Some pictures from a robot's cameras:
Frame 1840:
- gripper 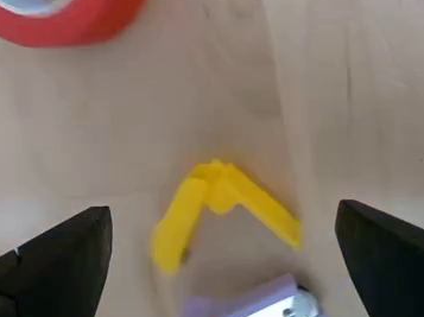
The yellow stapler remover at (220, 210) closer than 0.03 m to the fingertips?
Yes

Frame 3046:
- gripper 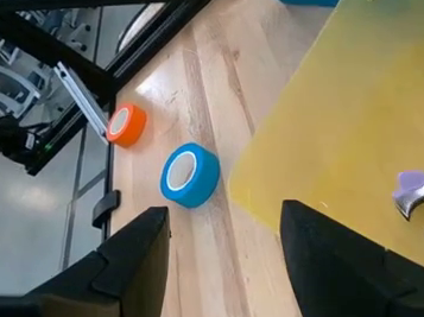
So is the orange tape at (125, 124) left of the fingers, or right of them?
Left

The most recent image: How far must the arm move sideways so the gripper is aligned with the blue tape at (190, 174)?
Left: 0.008 m

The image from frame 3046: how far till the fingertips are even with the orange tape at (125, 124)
Roughly 0.414 m

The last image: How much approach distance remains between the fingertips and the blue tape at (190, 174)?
Roughly 0.245 m

